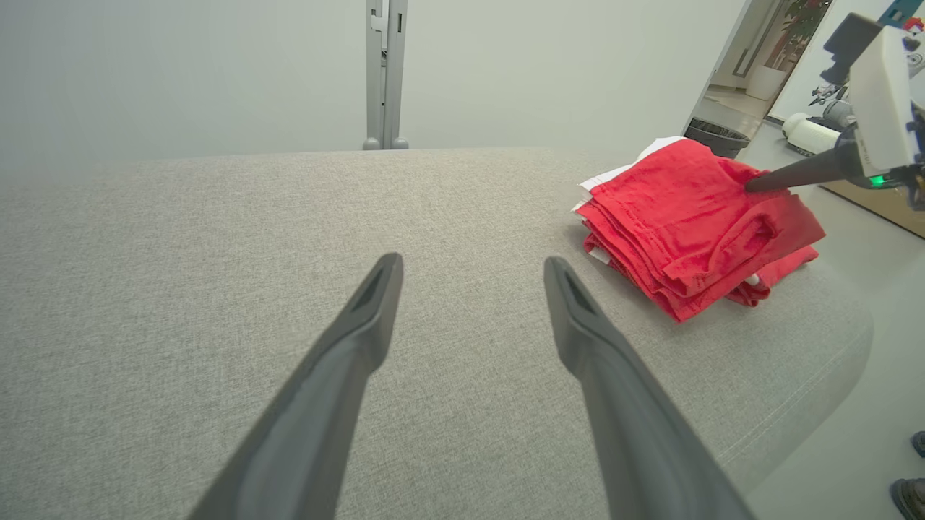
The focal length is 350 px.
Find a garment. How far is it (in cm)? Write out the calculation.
Position in the image: (691, 233)
Endpoints: (646, 293), (747, 166)
Span in pixels = √((747 - 646)² + (293 - 166)²) = 162 px
Actual span ≈ 14.5 cm
Distance from the camera = focal length × actual span / span in pixels = 350 × 14.5 / 162 = 31.3 cm
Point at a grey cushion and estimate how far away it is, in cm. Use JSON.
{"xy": [188, 264], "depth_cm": 25.3}
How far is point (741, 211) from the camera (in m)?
0.297
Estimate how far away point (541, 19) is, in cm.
83.6
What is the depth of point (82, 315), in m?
0.208
